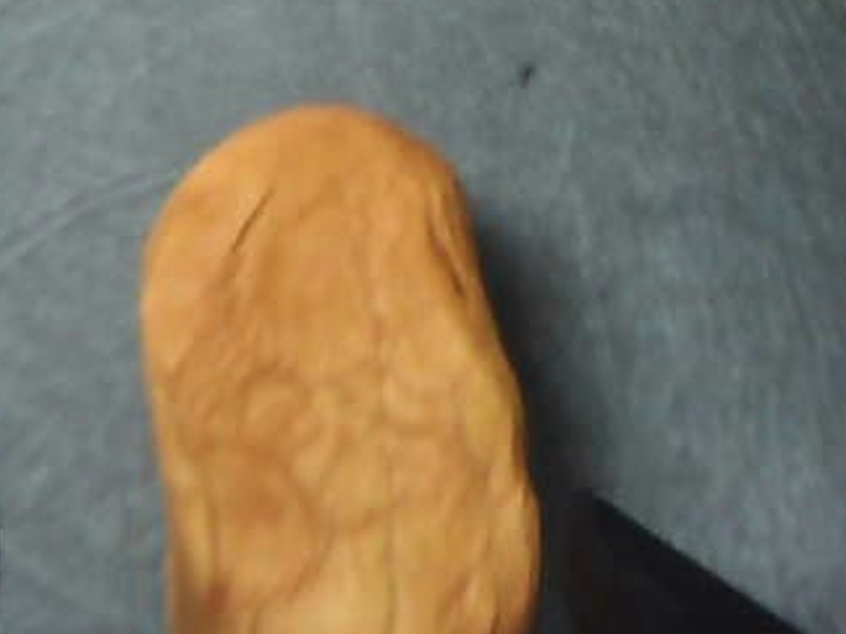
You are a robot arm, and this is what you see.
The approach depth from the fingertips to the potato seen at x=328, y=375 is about 26 millimeters.
